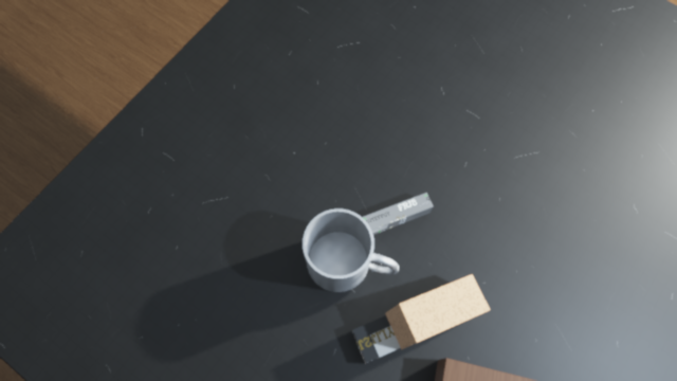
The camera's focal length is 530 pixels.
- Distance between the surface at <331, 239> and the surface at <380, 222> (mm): 72
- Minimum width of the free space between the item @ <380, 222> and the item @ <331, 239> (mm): 9
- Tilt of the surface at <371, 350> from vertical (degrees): 90
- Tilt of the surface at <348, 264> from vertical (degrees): 90
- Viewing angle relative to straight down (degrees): 20
